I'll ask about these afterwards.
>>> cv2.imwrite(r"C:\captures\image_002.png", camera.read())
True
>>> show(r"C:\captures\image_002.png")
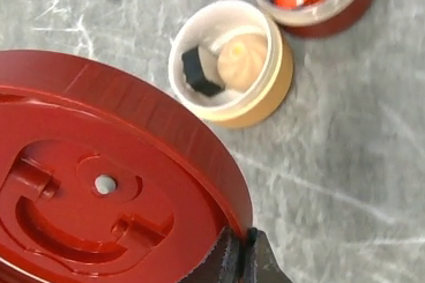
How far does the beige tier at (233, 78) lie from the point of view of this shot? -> 42.5 centimeters
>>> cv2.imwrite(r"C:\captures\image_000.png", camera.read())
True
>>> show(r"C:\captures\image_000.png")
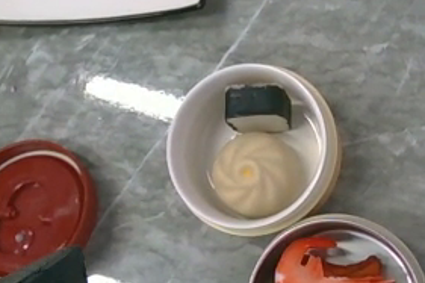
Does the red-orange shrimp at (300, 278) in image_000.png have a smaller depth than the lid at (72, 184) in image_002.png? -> No
